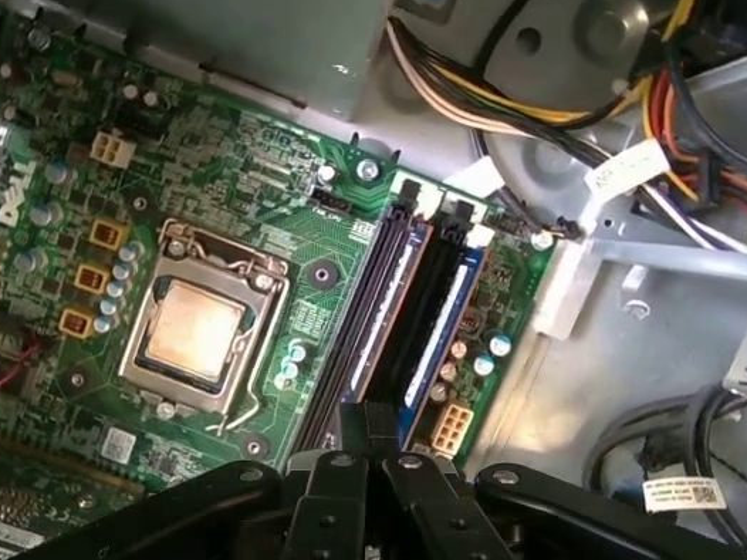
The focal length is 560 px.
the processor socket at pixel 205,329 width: 49 millimetres
